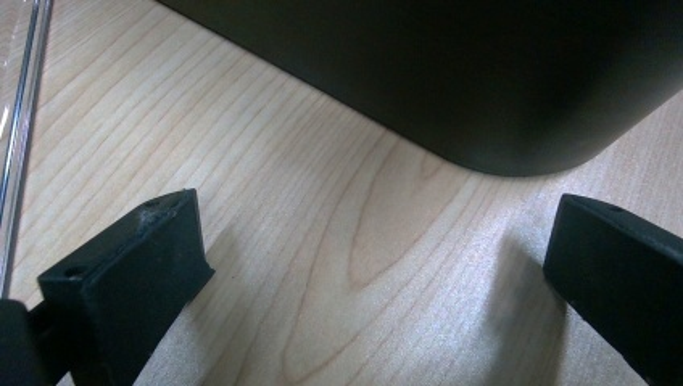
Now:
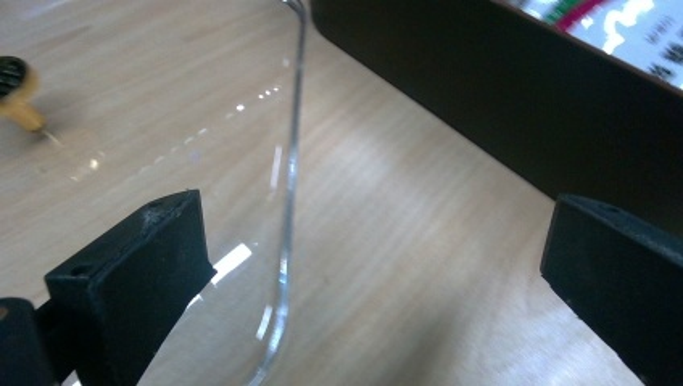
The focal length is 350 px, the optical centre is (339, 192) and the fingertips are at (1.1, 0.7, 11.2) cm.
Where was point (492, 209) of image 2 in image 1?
[304, 152]
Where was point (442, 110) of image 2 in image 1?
[242, 37]
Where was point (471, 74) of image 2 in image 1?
out of view
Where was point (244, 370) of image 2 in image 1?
out of view
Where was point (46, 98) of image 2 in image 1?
out of view
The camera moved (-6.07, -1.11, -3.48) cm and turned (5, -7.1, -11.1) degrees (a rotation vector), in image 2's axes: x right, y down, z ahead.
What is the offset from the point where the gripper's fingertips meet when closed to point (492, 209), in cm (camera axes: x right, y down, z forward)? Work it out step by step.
Same point in image 1: (304, 152)
Lens distortion: small
With the camera's turn undone = (304, 152) rotated by (-5, 7.1, 11.1) degrees = (353, 181)
Disparity in x = 353 - 492 = -139 px
Pixels from centre = 353 - 339 = 14 px
Depth = (focal length · move right - pixels from centre · move ahead) / disparity = (350 · (-6.07) - 14 · (-3.48)) / (-139) = (-2124.5 - (-48.72)) / (-139) = -2075.78 / (-139) = 14.9 cm
Right of the camera = (x - centre x) · depth / focal length = (492 - 339) · 14.9 / 350 = 6.5 cm
Down from the camera = (y - centre y) · depth / focal length = (209 - 192) · 14.9 / 350 = 0.7 cm
From the fingertips = (right, down, depth) - fingertips = (6.5, 0.7, 14.9) - (1.1, 0.7, 11.2) = (5.4, 0.0, 3.7) cm
Would closing now pinch that exact spot? no
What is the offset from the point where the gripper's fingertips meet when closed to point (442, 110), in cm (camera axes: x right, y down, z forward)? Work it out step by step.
Same point in image 1: (242, 37)
Lens distortion: small
With the camera's turn undone = (242, 37) rotated by (-5, 7.1, 11.1) degrees = (316, 64)
Disparity in x = 316 - 442 = -126 px
Pixels from centre = 316 - 339 = -23 px
Depth = (focal length · move right - pixels from centre · move ahead) / disparity = (350 · (-6.07) - (-23) · (-3.48)) / (-126) = (-2124.5 - 80.04) / (-126) = -2204.54 / (-126) = 17.5 cm
Right of the camera = (x - centre x) · depth / focal length = (442 - 339) · 17.5 / 350 = 5.2 cm
Down from the camera = (y - centre y) · depth / focal length = (110 - 192) · 17.5 / 350 = -4.1 cm
From the fingertips = (right, down, depth) - fingertips = (5.2, -4.1, 17.5) - (1.1, 0.7, 11.2) = (4.1, -4.8, 6.3) cm
Would closing now pinch that exact spot? no
